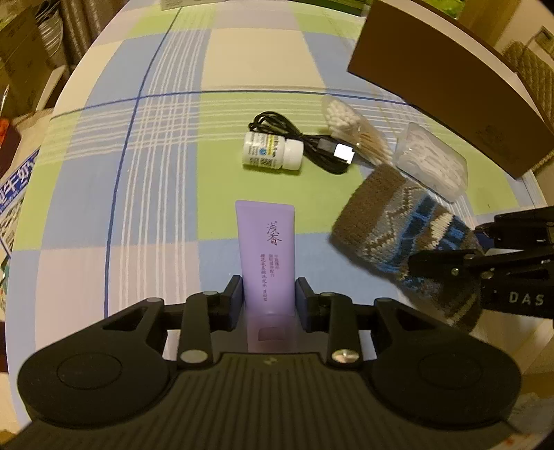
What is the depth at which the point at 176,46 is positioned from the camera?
11.28 inches

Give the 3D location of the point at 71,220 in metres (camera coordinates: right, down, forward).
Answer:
(-0.171, -0.001, 0.174)

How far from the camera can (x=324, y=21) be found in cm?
37.8

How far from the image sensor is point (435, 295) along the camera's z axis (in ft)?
0.49

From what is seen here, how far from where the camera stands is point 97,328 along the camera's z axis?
0.06 m

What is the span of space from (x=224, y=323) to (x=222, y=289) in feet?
0.23

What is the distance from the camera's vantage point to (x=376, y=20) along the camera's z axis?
8.52 inches

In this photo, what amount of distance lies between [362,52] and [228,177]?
0.796 feet

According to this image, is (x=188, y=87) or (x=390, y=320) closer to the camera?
(x=390, y=320)

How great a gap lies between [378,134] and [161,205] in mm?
200

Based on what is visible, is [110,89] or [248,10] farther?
[248,10]

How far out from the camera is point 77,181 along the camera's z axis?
7.48 inches

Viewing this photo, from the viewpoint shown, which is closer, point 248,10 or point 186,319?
point 186,319

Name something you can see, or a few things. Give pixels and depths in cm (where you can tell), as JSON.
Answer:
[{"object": "checked tabletop", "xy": [146, 194], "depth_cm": 19.4}, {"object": "purple tube", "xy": [266, 254], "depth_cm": 15.0}, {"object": "brown cardboard box", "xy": [440, 87], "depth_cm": 25.0}, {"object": "knitted sock", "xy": [398, 228], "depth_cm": 16.1}, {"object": "small white bottle", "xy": [272, 152], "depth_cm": 19.8}, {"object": "coiled black cable", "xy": [308, 142]}]

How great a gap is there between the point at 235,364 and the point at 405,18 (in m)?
0.34

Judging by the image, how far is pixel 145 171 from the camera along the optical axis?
20.3 cm

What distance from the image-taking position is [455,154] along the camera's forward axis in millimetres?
228

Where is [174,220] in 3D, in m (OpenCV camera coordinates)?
(-0.073, -0.001, 0.188)
